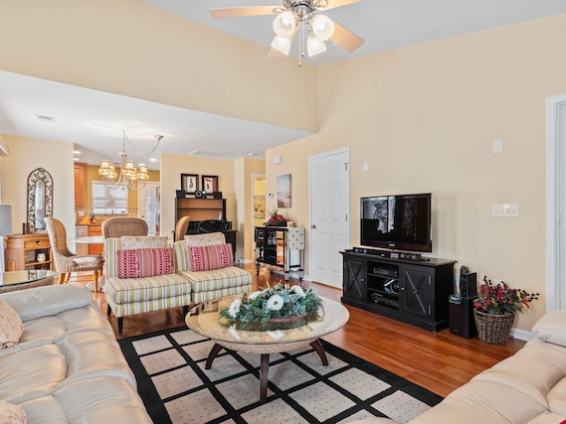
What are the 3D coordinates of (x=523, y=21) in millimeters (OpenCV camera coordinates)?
(2189, -1735, 2875)

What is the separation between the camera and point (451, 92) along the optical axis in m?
3.45

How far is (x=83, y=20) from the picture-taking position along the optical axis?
3291mm

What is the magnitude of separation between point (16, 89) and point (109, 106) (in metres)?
0.83

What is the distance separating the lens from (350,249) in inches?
169

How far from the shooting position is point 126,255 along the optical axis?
3605 millimetres

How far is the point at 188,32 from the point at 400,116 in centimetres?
274

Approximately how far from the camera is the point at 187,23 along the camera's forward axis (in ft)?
12.8

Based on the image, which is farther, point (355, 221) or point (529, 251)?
point (355, 221)

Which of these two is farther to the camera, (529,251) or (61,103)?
(61,103)

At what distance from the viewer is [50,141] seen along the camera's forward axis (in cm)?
575

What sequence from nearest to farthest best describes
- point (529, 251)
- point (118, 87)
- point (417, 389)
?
point (417, 389) < point (529, 251) < point (118, 87)

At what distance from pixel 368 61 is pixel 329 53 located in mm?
558

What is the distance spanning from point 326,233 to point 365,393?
3224mm

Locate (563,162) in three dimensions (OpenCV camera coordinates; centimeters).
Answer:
(242, -43, 272)

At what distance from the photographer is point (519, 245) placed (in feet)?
9.62

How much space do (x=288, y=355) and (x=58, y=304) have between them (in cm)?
176

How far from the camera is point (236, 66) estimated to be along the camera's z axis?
431cm

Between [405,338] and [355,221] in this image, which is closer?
[405,338]

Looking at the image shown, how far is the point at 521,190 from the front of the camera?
115 inches

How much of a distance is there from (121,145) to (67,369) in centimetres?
538

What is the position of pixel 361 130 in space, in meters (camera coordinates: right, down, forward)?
(1.11, -1.15, 4.54)

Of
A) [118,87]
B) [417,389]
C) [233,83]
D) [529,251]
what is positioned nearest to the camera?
[417,389]
